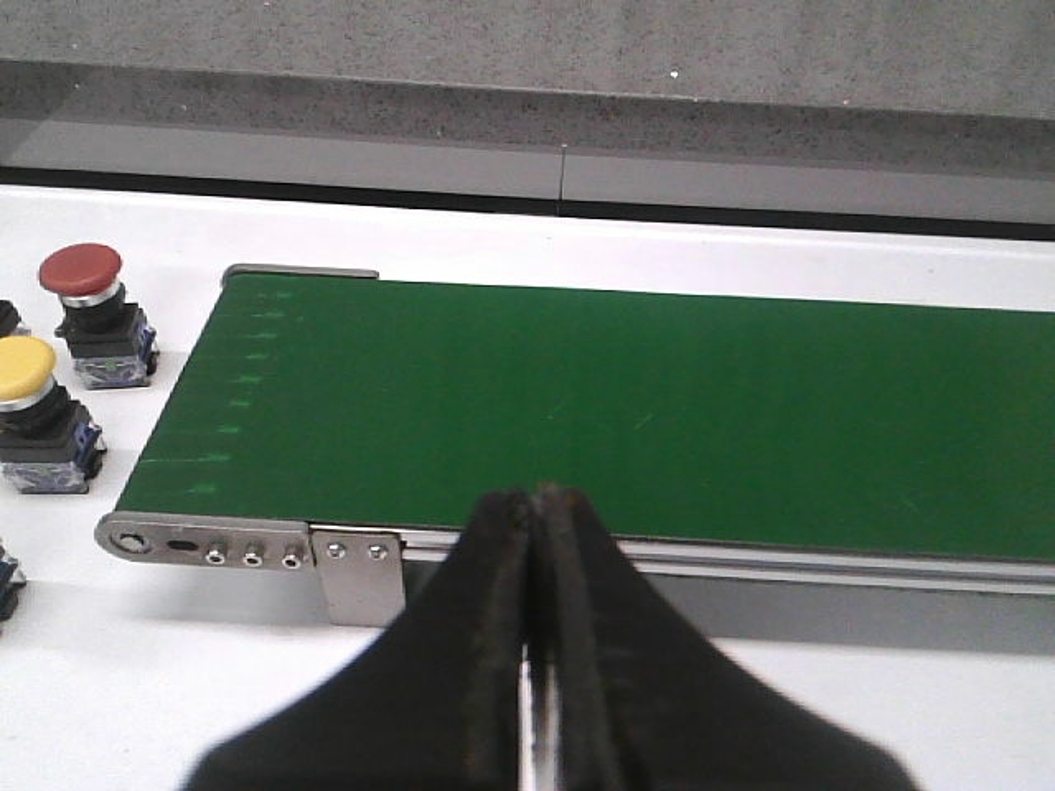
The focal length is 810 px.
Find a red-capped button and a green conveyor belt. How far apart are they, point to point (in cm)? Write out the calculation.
Red-capped button: at (78, 271), depth ≈ 39.8 cm
Green conveyor belt: at (335, 399), depth ≈ 34.1 cm
Difference across the image ≈ 15.1 cm
Depth difference = 39.8 - 34.1 = 5.7 cm
Total distance = √(difference across the image² + depth difference²) = √(15.1² + 5.7²) = 16.1 cm
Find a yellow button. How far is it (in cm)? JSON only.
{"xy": [27, 358], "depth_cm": 35.1}
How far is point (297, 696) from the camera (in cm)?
31.6
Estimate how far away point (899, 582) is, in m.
0.304
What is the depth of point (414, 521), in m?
0.299
